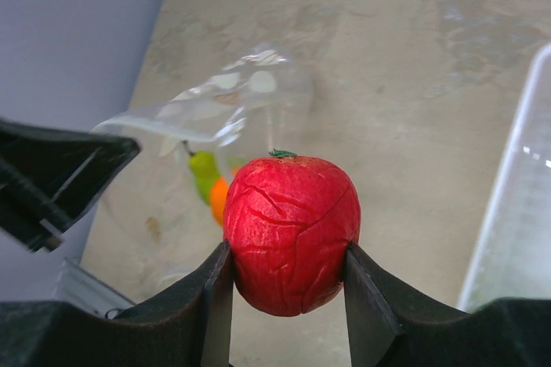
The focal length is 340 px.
| deeper of the white basket at <549, 246> and the red fruit at <292, 207> | The white basket |
| the red fruit at <292, 207> width, estimated | 0.048 m |
| point-to-point distance the red fruit at <292, 207>–the white basket at <549, 246> | 0.278 m |
